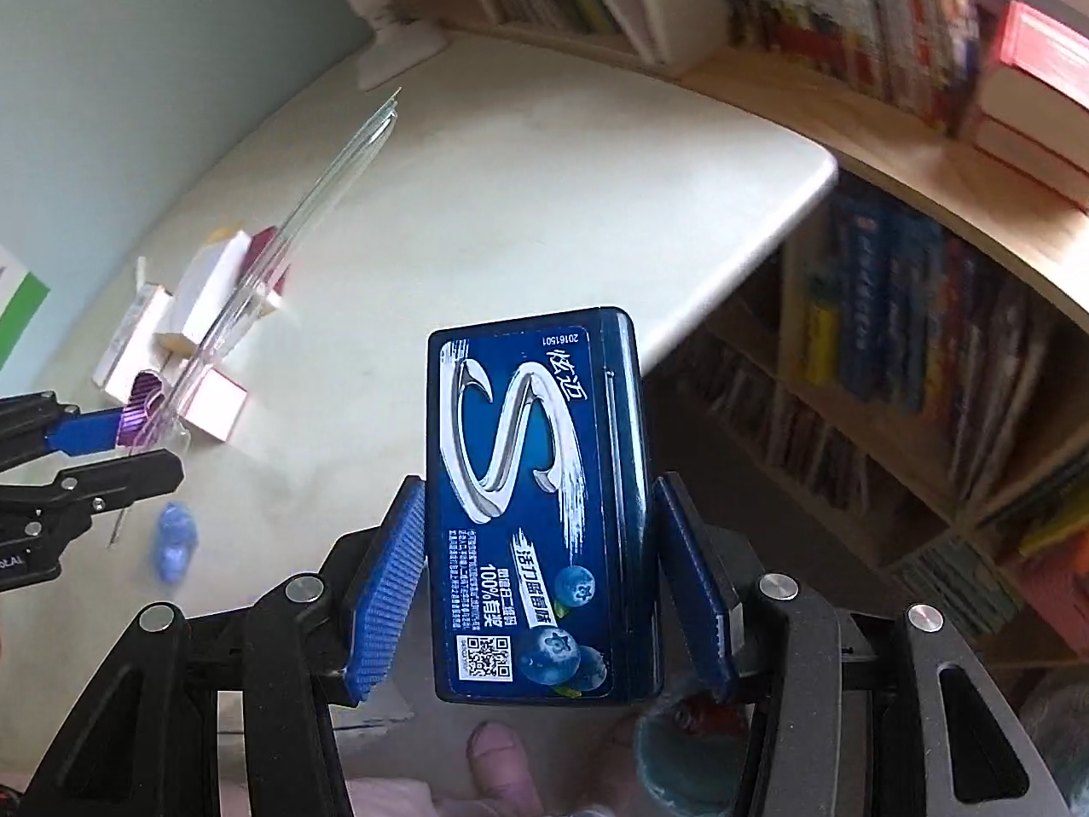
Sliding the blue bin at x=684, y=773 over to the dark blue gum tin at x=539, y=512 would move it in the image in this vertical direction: up.
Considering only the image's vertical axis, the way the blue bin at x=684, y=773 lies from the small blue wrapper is down.
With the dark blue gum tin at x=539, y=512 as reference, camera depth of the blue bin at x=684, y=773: farther.
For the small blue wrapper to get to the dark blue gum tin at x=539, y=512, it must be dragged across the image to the right.
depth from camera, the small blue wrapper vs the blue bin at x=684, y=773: closer
